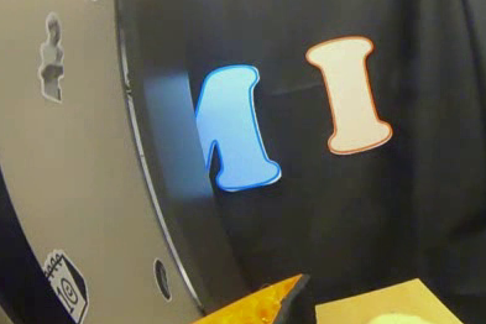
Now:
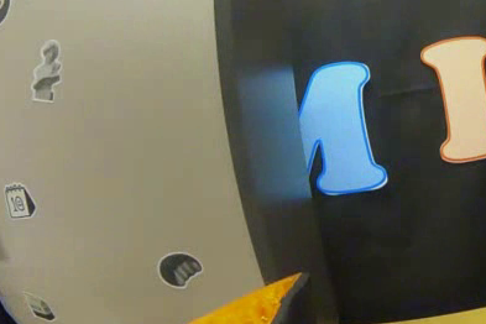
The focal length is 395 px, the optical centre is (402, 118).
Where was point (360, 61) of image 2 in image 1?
[250, 63]
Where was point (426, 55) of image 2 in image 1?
[311, 55]
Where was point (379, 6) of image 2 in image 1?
[267, 11]
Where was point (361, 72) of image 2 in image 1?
[251, 74]
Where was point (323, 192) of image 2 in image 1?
[223, 189]
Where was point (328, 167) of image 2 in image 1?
[225, 165]
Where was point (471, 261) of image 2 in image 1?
[366, 245]
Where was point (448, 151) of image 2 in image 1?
[335, 144]
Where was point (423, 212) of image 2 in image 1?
[316, 202]
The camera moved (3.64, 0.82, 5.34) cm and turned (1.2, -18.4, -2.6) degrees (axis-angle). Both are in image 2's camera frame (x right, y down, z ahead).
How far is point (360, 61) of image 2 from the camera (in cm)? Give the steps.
Match in image 1: (250, 63)
Lens distortion: too large to triangulate
Depth ≈ 84.5 cm
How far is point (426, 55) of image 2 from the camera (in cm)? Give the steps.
Match in image 1: (311, 55)
Lens distortion: too large to triangulate
Depth ≈ 86.6 cm
